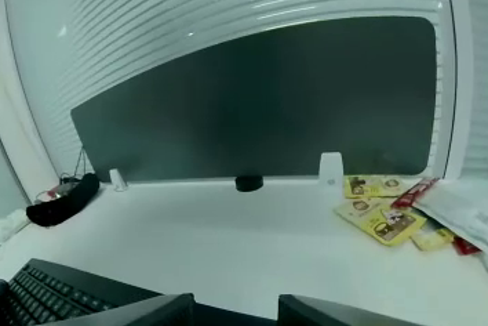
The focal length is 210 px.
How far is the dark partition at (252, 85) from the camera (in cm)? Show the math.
Physical size ≈ 23.5 cm
Edge pixels: (251, 34), (255, 174)
Apparent size = √((255 - 251)² + (174 - 34)²) = 140 px
Distance from the camera = focal length × physical size / apparent size = 210 × 23.5 / 140 = 35.2 cm
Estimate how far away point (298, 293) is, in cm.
18.6
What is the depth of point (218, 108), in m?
0.348
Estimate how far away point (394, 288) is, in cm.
16.0
